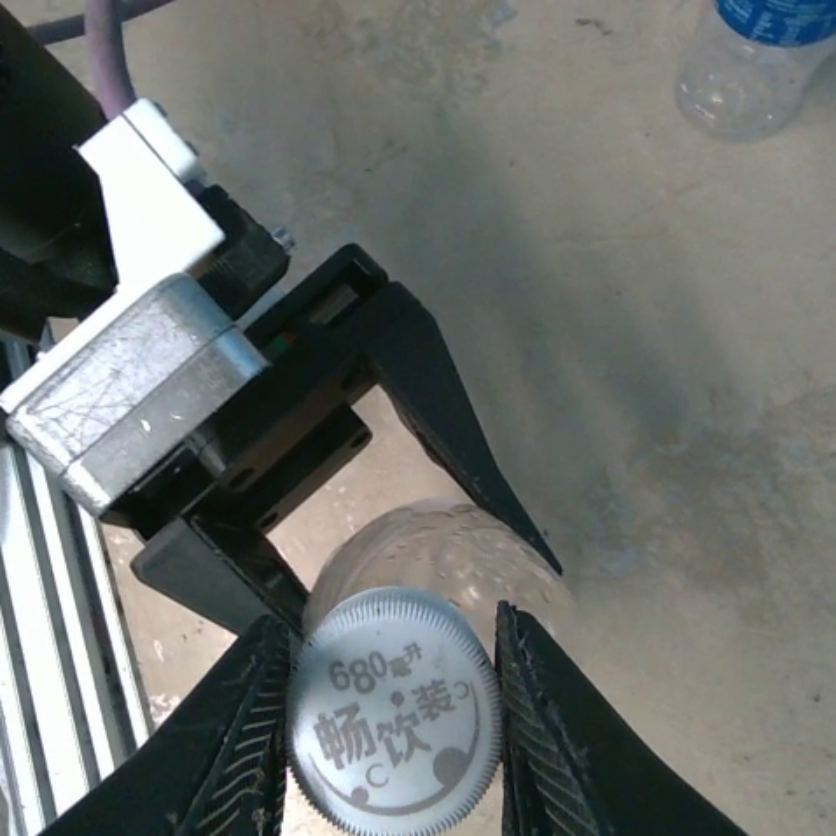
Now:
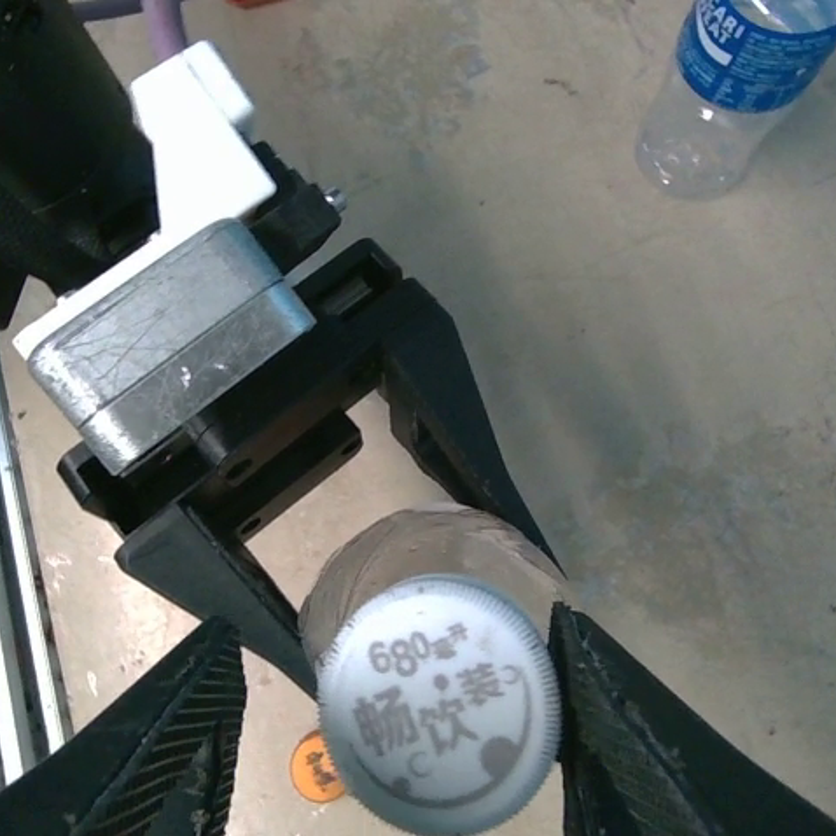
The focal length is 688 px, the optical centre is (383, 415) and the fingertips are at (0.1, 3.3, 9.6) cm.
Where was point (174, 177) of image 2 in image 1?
[128, 234]
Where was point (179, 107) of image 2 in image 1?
[127, 166]
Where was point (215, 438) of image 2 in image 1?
[215, 452]
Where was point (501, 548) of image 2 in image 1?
[488, 545]
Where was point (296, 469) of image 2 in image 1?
[305, 471]
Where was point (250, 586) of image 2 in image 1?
[254, 589]
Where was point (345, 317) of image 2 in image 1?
[331, 325]
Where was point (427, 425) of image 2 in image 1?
[417, 426]
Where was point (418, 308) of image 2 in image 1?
[401, 312]
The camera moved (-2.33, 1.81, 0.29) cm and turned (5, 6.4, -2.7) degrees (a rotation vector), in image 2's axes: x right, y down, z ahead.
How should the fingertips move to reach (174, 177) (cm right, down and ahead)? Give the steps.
Match in image 1: (128, 234)
Lens distortion: small
With the camera's turn undone = (128, 234) rotated by (-5, -6.4, 2.7) degrees = (51, 276)
Disparity in x = 51 - 174 = -123 px
Pixels from centre = 51 - 383 = -332 px
Depth = (focal length × move right - pixels from centre × move ahead) / disparity = (688 × (-2.33) - (-332) × 0.29) / (-123) = (-1603.04 - (-96.28)) / (-123) = -1506.76 / (-123) = 12.3 cm
Right of the camera = (x - centre x) × depth / focal length = (174 - 383) × 12.3 / 688 = -3.7 cm
Down from the camera = (y - centre y) × depth / focal length = (177 - 415) × 12.3 / 688 = -4.3 cm
From the fingertips = (right, down, depth) - fingertips = (-3.7, -4.3, 12.3) - (0.1, 3.3, 9.6) = (-3.8, -7.6, 2.7) cm
Between the fingers? no
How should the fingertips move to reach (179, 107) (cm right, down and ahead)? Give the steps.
Match in image 1: (127, 166)
Lens distortion: small
With the camera's turn undone = (127, 166) rotated by (-5, -6.4, 2.7) degrees = (55, 208)
Disparity in x = 55 - 179 = -124 px
Pixels from centre = 55 - 383 = -328 px
Depth = (focal length × move right - pixels from centre × move ahead) / disparity = (688 × (-2.33) - (-328) × 0.29) / (-124) = (-1603.04 - (-95.12)) / (-124) = -1507.92 / (-124) = 12.2 cm
Right of the camera = (x - centre x) × depth / focal length = (179 - 383) × 12.2 / 688 = -3.6 cm
Down from the camera = (y - centre y) × depth / focal length = (107 - 415) × 12.2 / 688 = -5.5 cm
From the fingertips = (right, down, depth) - fingertips = (-3.6, -5.5, 12.2) - (0.1, 3.3, 9.6) = (-3.7, -8.8, 2.6) cm
Between the fingers? no
